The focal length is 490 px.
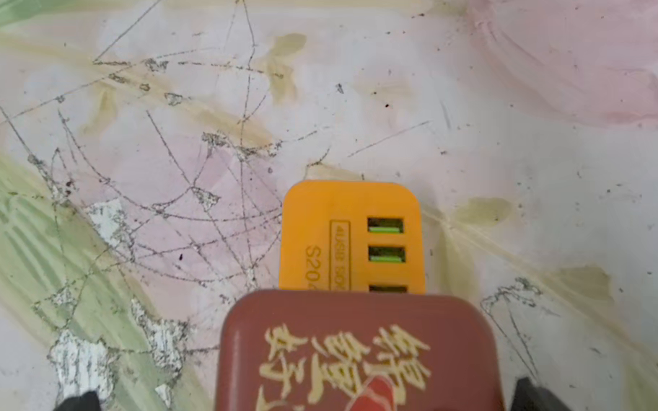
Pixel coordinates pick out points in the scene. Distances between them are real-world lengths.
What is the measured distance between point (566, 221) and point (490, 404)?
133mm

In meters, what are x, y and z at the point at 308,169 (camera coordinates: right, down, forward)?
(-0.009, -0.015, 0.209)

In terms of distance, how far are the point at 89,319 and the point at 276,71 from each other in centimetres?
12.6

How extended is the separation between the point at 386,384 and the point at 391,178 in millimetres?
122

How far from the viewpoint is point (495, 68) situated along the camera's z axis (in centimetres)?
23.2

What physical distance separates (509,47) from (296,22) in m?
0.106

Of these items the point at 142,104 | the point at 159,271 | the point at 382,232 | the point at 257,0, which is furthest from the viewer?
the point at 257,0

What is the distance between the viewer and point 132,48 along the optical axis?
222 millimetres

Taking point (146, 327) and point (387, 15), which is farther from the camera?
point (387, 15)

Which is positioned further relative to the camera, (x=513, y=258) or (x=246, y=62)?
(x=246, y=62)

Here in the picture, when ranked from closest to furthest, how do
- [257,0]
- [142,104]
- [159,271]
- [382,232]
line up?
[382,232], [159,271], [142,104], [257,0]

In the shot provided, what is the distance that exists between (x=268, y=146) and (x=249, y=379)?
5.05 inches

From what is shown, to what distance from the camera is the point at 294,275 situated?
0.532 ft

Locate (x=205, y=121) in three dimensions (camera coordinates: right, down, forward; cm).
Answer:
(-5.6, -3.6, 21.3)

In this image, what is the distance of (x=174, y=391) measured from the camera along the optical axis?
17.9 centimetres

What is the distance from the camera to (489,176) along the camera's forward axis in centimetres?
21.4

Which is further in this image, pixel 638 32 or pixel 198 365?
pixel 638 32

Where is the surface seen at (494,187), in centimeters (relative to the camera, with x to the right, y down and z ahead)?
(7.0, -0.9, 21.3)

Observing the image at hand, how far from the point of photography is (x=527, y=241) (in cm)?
20.7

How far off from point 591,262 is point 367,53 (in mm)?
127

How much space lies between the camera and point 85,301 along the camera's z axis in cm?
18.6

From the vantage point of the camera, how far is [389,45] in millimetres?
232

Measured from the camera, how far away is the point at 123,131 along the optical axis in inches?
8.21
